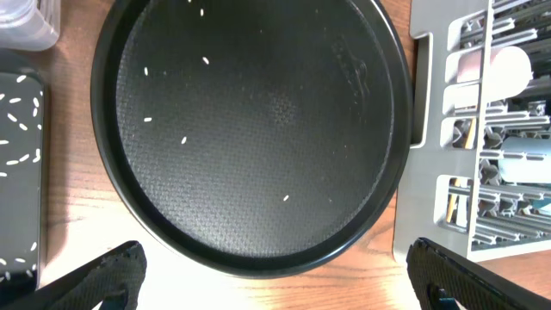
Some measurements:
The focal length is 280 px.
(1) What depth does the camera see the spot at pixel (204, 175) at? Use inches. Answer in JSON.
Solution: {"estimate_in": 11.0}
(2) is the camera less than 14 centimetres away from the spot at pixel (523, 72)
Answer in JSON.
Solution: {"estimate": false}
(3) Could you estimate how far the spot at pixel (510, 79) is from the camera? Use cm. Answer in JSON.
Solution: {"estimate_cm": 32.0}
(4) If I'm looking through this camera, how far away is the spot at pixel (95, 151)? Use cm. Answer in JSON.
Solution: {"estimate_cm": 24.3}
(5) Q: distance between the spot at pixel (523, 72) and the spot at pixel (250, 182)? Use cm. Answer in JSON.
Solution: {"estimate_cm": 34.1}
